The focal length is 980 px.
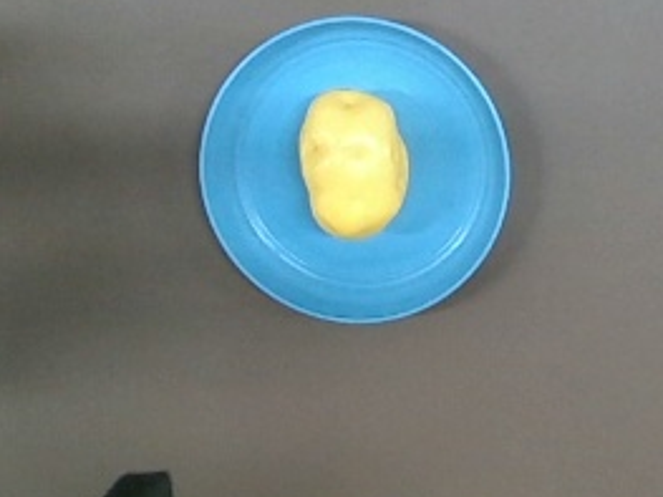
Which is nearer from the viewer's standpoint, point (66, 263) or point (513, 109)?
point (513, 109)

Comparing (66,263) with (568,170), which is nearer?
(568,170)

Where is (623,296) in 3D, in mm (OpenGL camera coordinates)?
(192, -33, -630)

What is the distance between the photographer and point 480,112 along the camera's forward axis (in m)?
0.60

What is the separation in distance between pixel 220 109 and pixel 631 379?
1.055ft

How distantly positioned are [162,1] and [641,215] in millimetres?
338

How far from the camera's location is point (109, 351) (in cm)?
71.6

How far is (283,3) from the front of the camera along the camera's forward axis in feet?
2.06

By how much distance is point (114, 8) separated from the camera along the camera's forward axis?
2.139 feet

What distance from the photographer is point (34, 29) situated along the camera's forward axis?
667 millimetres

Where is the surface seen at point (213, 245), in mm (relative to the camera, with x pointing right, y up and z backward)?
(-75, 4, -680)

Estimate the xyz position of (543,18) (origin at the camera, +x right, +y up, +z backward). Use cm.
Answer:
(13.2, 14.4, -59.4)

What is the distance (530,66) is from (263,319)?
0.809 ft

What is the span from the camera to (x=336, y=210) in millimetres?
596

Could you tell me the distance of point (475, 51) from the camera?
0.61 m

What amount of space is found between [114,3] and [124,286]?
0.617 feet

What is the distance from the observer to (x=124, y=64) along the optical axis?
660mm

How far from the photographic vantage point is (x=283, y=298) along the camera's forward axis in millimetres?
660

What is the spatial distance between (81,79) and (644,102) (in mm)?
365

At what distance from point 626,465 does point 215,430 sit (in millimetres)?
282
